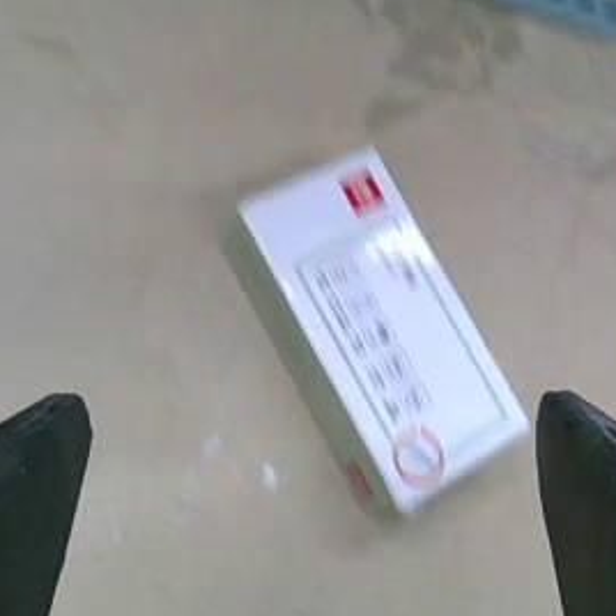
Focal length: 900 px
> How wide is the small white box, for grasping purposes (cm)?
About 6.1 centimeters.
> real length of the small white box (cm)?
About 11.2 centimeters.
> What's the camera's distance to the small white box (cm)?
About 29.0 centimeters.
